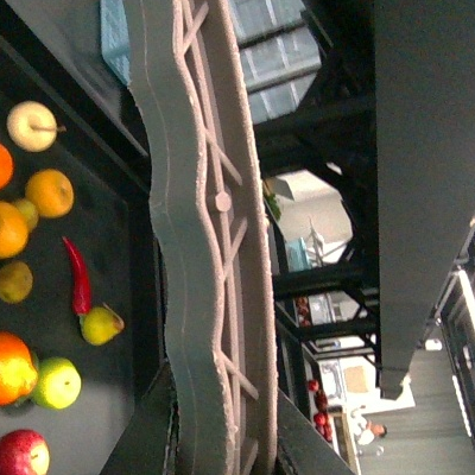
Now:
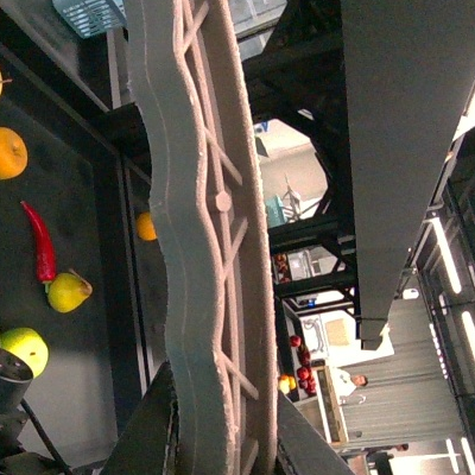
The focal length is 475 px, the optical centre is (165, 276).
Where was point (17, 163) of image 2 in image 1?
[64, 203]
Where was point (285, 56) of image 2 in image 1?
[317, 114]
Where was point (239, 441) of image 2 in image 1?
on the gripper
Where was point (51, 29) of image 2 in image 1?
[99, 78]
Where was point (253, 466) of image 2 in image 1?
on the gripper
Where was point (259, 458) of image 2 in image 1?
on the gripper
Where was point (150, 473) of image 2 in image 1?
on the gripper
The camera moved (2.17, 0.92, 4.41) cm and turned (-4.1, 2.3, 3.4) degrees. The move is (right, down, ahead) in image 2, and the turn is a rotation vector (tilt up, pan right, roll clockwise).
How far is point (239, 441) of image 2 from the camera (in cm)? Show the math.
In image 1: it moves with the camera, so can't triangulate
Estimated depth ≈ 7.0 cm
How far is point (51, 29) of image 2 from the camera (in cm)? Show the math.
In image 1: (99, 78)
Lens distortion: small
With the camera's turn undone = (99, 78) rotated by (4.1, -2.3, -3.4) degrees = (64, 40)
Shift in x = 64 - 51 = 13 px
Pixels from centre = 64 - 165 = -101 px
Depth = (focal length * move right - pixels from centre * move ahead) / shift = (475 * 2.17 - (-101) * 4.41) / 13 = (1030.75 - (-445.41)) / 13 = 1476.16 / 13 = 113.6 cm
